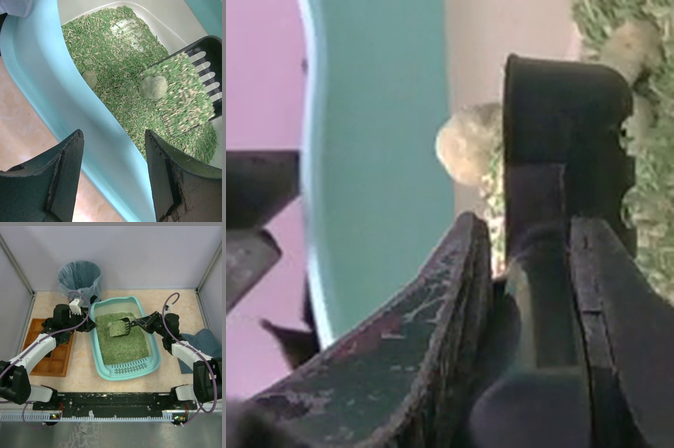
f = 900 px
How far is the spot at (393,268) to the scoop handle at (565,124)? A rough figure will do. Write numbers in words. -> seventeen centimetres
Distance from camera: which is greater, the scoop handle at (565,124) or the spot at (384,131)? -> the spot at (384,131)
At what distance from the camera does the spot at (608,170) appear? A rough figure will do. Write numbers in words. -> eighteen centimetres
